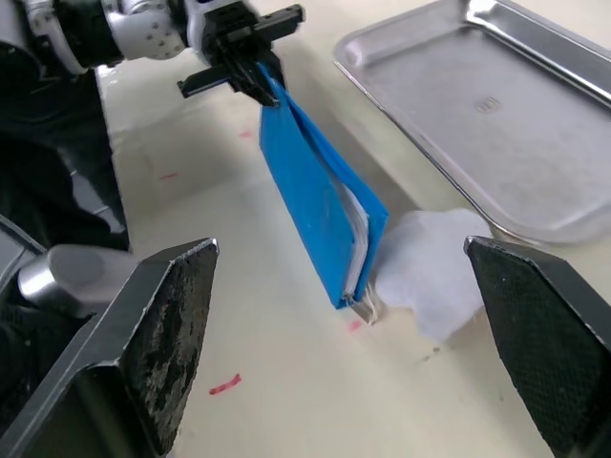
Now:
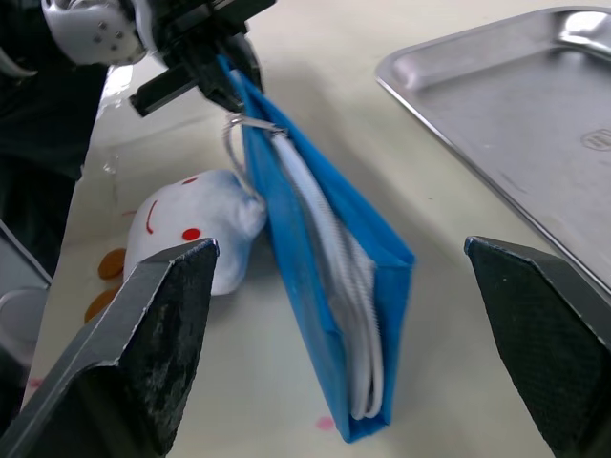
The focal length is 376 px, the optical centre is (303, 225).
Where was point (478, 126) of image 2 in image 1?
[408, 96]
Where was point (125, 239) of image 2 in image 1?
[169, 197]
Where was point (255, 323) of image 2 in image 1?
[278, 240]
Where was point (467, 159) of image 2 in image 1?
[401, 123]
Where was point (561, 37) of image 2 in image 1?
[467, 18]
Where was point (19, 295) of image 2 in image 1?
[61, 251]
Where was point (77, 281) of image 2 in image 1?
[146, 229]
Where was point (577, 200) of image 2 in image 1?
[466, 148]
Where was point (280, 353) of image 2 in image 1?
[297, 254]
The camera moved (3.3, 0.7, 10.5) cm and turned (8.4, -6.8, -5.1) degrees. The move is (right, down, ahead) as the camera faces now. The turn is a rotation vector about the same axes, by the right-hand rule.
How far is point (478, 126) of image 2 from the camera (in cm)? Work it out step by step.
Match in image 1: (408, 96)
Lens distortion: small
Without the rotation = (408, 96) rotated by (-8.4, 6.8, 5.1) degrees = (462, 163)
Parallax in y = 163 - 126 = 37 px
Pixels from centre = 163 - 225 = -62 px
Depth = (focal length * move down - pixels from centre * move ahead) / parallax = (376 * 0.7 - (-62) * 10.5) / 37 = (263.2 - (-651)) / 37 = 914.2 / 37 = 24.7 cm
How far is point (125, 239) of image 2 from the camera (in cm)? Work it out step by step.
Match in image 1: (169, 197)
Lens distortion: small
Without the rotation = (169, 197) rotated by (-8.4, 6.8, 5.1) degrees = (218, 243)
Parallax in x = 218 - 125 = 93 px
Pixels from centre = 218 - 303 = -85 px
Depth = (focal length * move right - pixels from centre * move ahead) / parallax = (376 * 3.3 - (-85) * 10.5) / 93 = (1240.8 - (-892.5)) / 93 = 2133.3 / 93 = 22.9 cm
